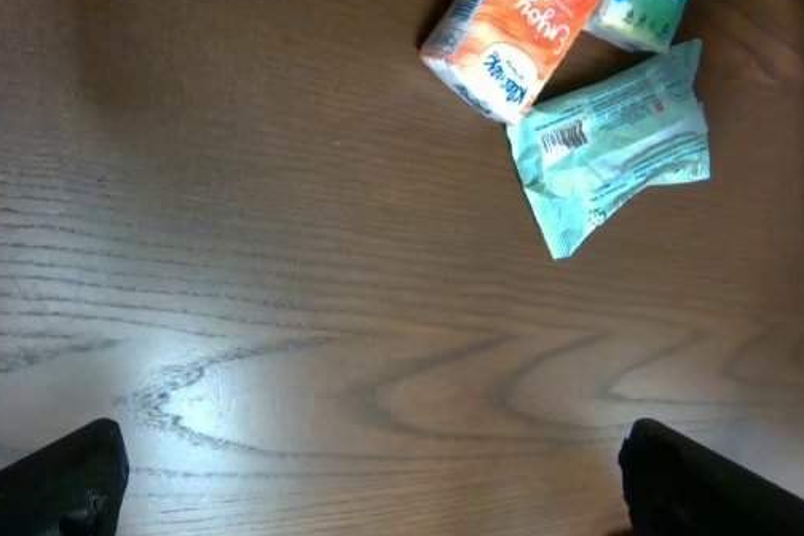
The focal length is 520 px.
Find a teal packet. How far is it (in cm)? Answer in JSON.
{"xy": [611, 139], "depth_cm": 26.0}
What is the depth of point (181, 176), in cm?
21.6
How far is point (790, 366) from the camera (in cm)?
47.3
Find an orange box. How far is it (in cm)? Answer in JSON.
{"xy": [509, 27], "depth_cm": 21.8}
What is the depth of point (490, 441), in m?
0.345
